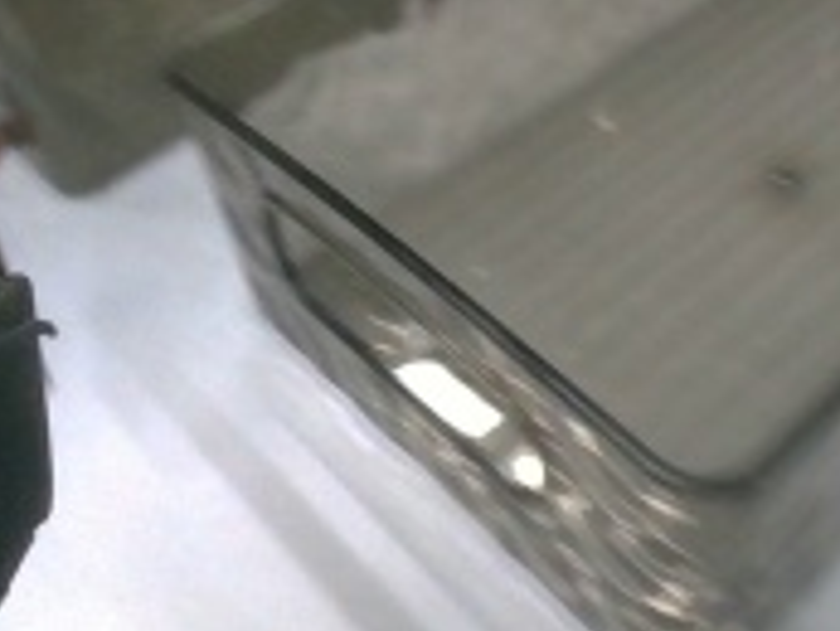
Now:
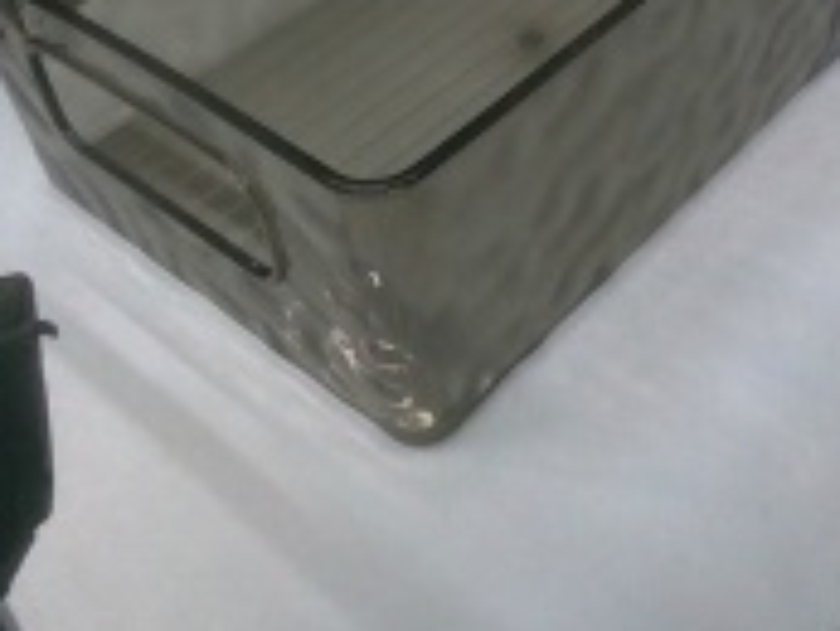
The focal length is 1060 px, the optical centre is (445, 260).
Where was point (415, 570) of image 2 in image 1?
out of view
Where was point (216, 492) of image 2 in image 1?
out of view
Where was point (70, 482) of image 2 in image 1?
out of view
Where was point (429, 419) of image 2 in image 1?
out of view
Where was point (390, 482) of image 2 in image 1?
out of view
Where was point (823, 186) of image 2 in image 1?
out of view
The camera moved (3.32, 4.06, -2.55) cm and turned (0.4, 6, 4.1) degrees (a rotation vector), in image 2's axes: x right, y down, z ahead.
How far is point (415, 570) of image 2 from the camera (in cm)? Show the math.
Match in image 1: out of view, so can't triangulate
Depth by eye ≈ 20.6 cm
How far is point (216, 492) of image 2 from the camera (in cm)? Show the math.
Match in image 1: out of view, so can't triangulate
Depth by eye ≈ 22.1 cm
